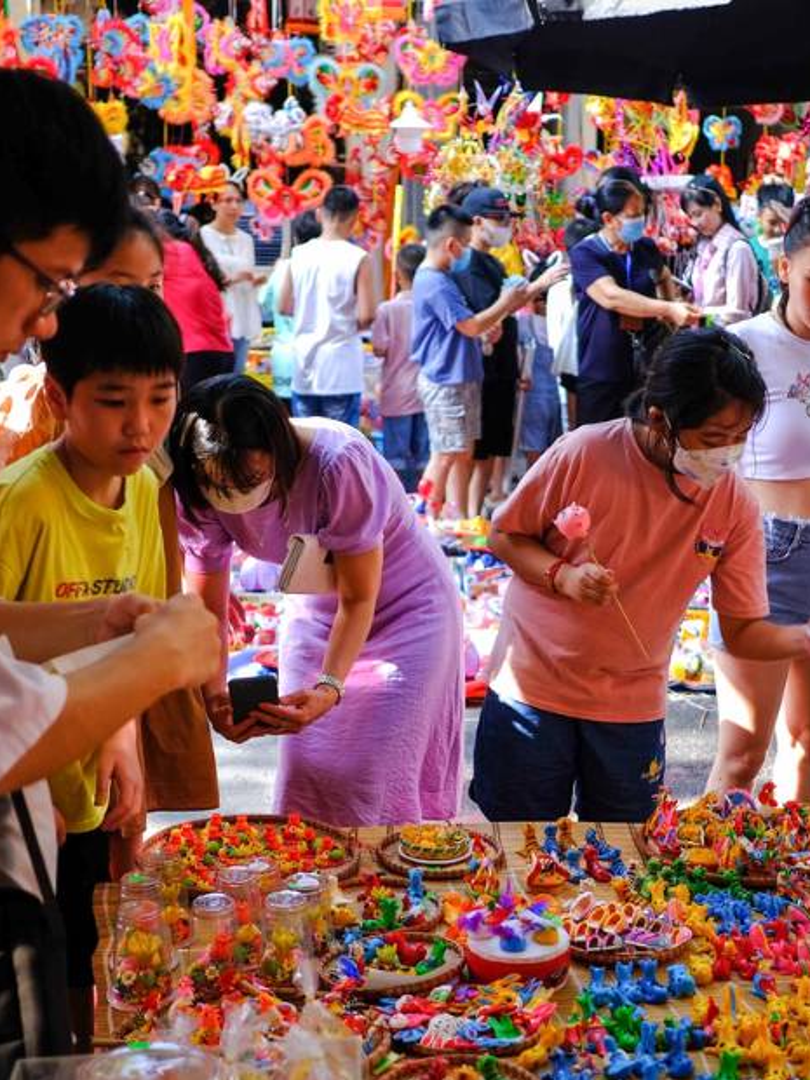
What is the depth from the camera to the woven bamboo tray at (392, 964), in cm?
186.6
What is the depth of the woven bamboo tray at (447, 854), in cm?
227.1
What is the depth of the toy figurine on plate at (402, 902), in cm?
209.6
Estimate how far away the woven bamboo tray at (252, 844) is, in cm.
234.0
